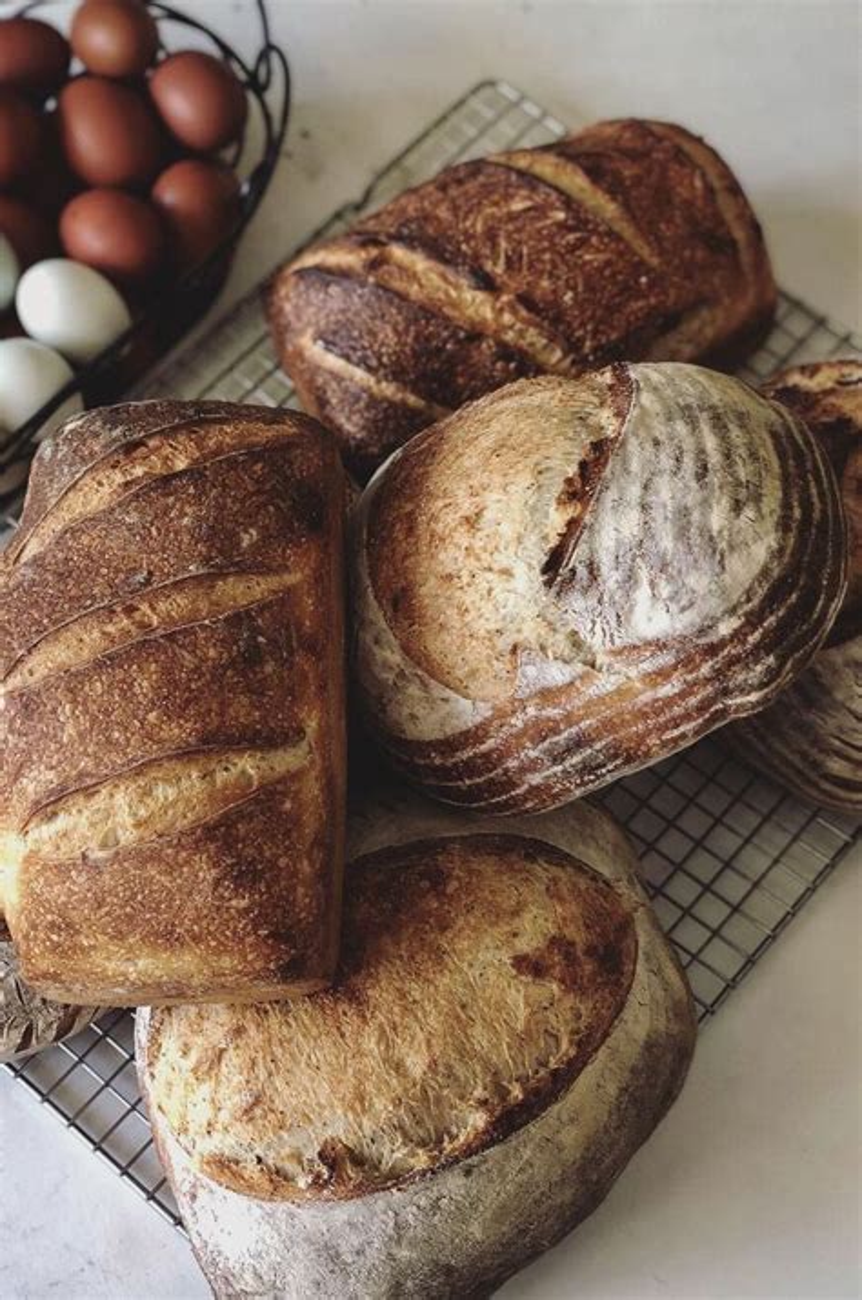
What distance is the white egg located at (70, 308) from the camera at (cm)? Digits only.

93.1

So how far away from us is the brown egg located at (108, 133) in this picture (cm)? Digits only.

96.8

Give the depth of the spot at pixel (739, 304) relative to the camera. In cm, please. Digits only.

92.5

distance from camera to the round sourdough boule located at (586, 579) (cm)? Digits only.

75.6

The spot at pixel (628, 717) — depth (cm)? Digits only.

76.8

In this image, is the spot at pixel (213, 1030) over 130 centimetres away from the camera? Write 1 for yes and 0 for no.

0

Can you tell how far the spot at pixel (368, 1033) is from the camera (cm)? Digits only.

77.4

